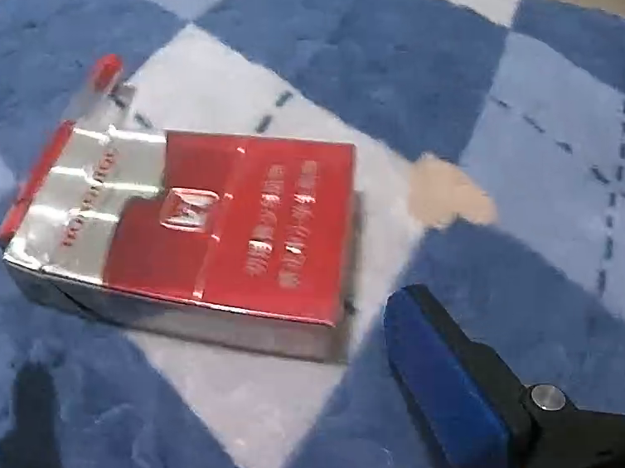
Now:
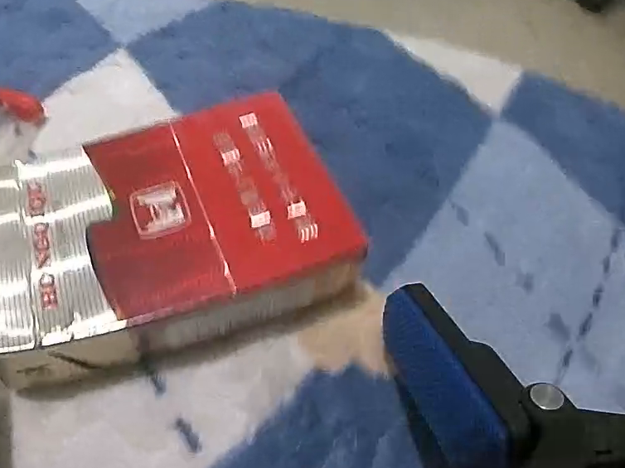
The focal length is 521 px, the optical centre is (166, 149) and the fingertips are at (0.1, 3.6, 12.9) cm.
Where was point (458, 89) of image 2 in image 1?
[474, 14]
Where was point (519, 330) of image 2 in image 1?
[567, 180]
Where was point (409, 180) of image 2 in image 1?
[452, 85]
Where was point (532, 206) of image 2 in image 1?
[555, 92]
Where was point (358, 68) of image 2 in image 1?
[390, 9]
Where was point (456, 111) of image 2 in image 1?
[476, 30]
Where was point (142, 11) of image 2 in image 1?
out of view
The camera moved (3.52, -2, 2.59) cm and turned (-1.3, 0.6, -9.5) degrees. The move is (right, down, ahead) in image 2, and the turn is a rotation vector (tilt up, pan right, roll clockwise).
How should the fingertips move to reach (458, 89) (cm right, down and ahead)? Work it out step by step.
In image 1: (474, 14)
Lens distortion: too large to triangulate
Estimated depth ~ 18.8 cm
Right of the camera ~ 12.0 cm
Down from the camera ~ -2.5 cm
Offset = (right, down, depth) - fingertips = (12.0, -2.5, 18.8) - (0.1, 3.6, 12.9) = (11.9, -6.1, 5.9) cm
Would closing now pinch that exact spot? no
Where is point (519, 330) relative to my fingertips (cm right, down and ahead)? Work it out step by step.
In image 1: (567, 180)
Lens distortion: too large to triangulate
Estimated depth ~ 12.0 cm
Right of the camera ~ 10.3 cm
Down from the camera ~ 5.3 cm
Offset = (right, down, depth) - fingertips = (10.3, 5.3, 12.0) - (0.1, 3.6, 12.9) = (10.2, 1.7, -0.9) cm
Would closing now pinch that exact spot? no
